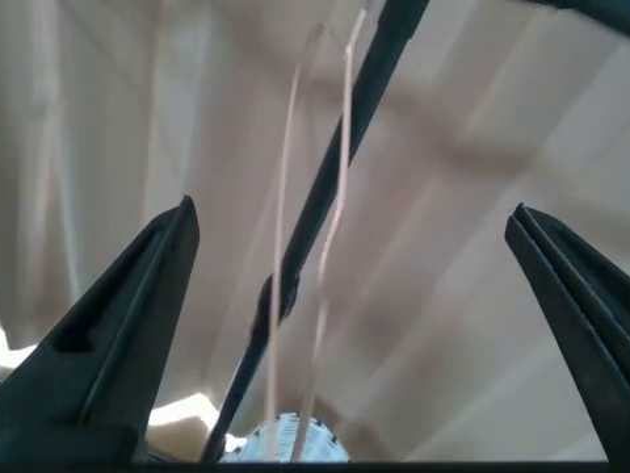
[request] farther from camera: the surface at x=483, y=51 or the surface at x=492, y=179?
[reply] surface at x=492, y=179
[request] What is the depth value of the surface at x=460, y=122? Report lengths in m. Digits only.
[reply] 0.525
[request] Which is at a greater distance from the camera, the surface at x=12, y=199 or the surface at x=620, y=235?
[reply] surface at x=12, y=199
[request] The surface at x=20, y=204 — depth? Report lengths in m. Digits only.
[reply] 0.765
